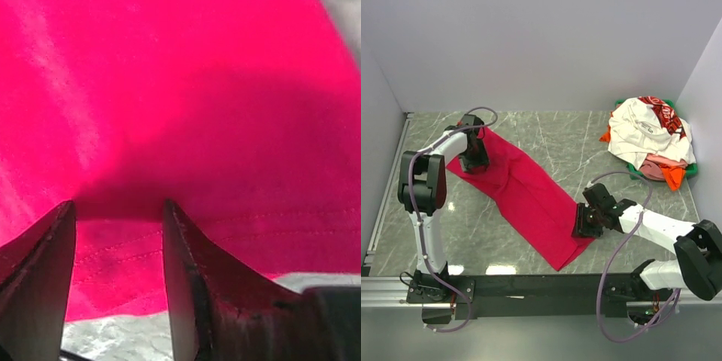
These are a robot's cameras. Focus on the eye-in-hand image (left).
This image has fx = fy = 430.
- the cloth at (47, 41) left/right of gripper: Left
- forward distance from the fingertips along the tool axis to the cloth at (47, 41): 2.5 centimeters
